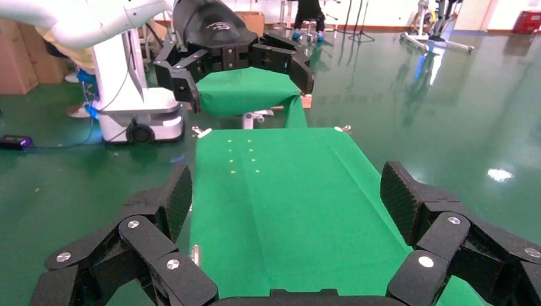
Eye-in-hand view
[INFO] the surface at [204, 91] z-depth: 1.44 meters
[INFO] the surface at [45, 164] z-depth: 1.81 meters
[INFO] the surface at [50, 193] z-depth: 1.60 meters
